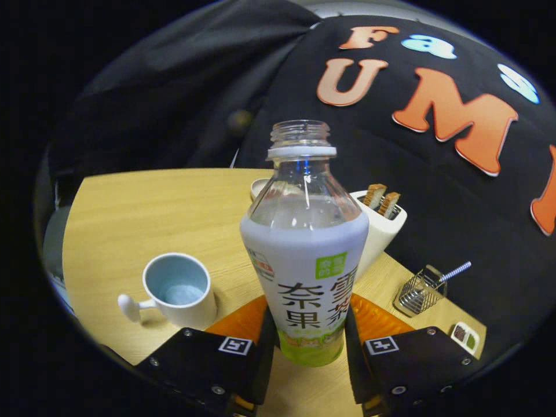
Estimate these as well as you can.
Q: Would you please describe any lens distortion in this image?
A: Strong fisheye curvature with dark corners.
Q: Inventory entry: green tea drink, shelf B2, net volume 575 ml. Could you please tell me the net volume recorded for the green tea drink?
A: The recorded net volume is 575 ml.
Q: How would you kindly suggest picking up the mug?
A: By its handle, keeping it upright.
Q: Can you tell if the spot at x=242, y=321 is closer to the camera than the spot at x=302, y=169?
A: no
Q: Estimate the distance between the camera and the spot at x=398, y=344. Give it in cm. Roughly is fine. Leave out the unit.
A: 5
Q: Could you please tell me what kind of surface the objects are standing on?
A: They are on a light wood-coloured tabletop.
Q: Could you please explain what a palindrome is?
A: A palindrome is a word or phrase that reads the same forwards and backwards.
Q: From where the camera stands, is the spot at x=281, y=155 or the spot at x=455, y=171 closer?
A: spot at x=281, y=155
